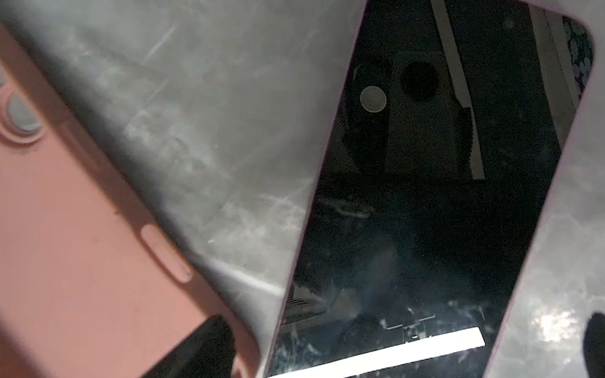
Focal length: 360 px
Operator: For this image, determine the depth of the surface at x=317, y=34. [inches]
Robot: 4.5 inches
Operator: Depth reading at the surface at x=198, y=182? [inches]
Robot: 5.5 inches
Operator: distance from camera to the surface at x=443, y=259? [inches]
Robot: 4.6 inches
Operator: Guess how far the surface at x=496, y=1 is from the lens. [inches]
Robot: 3.6 inches
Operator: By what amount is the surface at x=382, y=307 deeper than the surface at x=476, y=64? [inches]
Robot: 1.2 inches
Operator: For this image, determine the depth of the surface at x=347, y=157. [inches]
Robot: 4.7 inches
